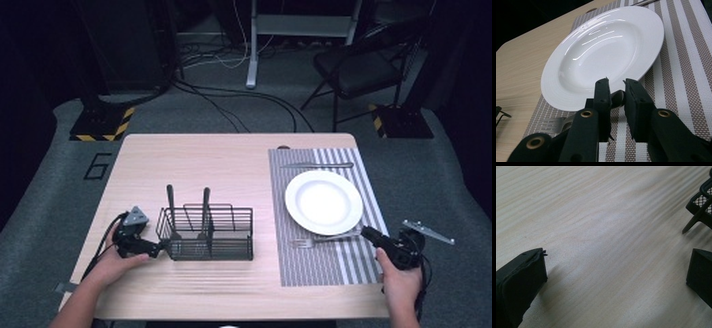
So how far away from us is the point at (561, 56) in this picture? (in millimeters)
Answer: 283 mm
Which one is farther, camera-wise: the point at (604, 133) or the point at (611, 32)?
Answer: the point at (611, 32)
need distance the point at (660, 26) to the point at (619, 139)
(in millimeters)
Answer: 150 mm
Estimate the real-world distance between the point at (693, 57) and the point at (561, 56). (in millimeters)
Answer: 220 mm
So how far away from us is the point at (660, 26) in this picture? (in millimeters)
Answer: 190 mm
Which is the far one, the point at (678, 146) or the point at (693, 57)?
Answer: the point at (693, 57)
